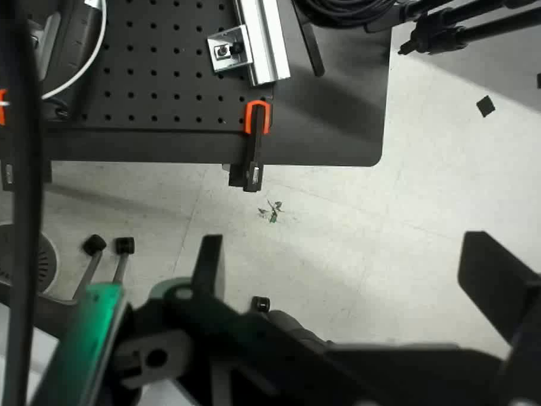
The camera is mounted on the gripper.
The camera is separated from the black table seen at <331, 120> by 1.8 ft.
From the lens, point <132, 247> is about 4.1 ft away.
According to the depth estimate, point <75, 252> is 4.1 ft from the camera.
